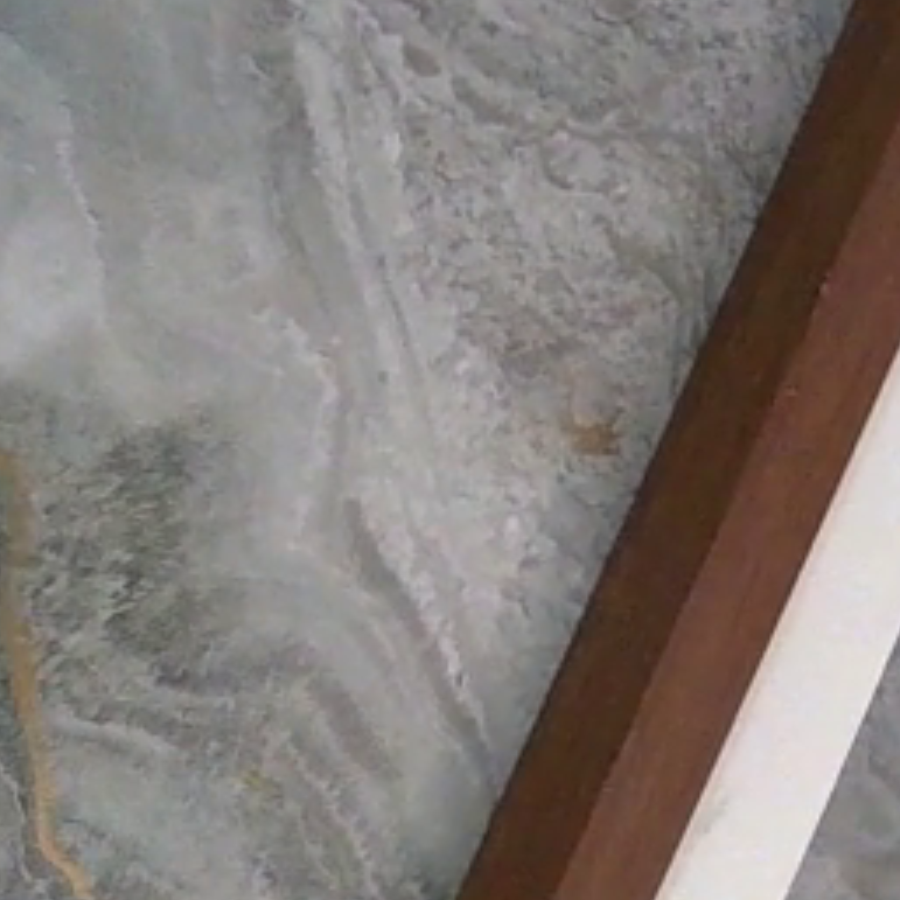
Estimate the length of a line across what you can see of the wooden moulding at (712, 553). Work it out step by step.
Real span: about 2.0 cm
Edges: (629, 516), (789, 588)
Apparent span = sqrt((789 - 629)^2 + (588 - 516)^2) = 175 px
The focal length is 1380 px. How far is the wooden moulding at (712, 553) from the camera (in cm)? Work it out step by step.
Depth = focal length * real span / apparent span = 1380 * 2.0 / 175 = 15.8 cm
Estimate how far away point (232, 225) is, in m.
0.14
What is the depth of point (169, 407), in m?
0.14
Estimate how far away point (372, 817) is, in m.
0.16
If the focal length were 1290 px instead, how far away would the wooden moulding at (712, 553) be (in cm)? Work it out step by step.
Depth = focal length * real span / apparent span = 1290 * 2.0 / 175 = 14.7 cm
